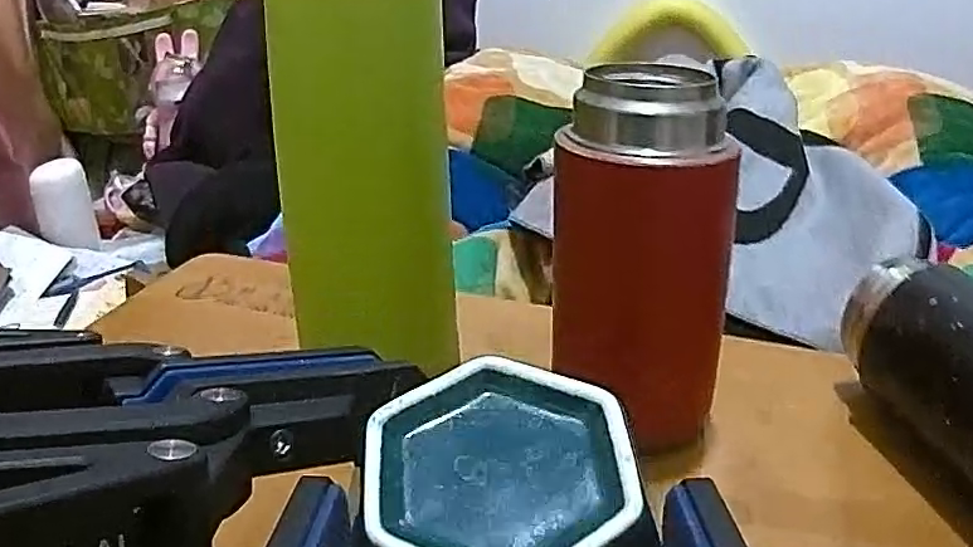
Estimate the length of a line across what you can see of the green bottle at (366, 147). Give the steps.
Physical size ≈ 6.1 cm
Edges: (276, 151), (445, 144)
Size in the image = √((445 − 276)² + (151 − 144)²) = 169 px
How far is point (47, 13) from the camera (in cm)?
168.6
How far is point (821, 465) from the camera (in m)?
0.263
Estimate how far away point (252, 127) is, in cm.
100.1
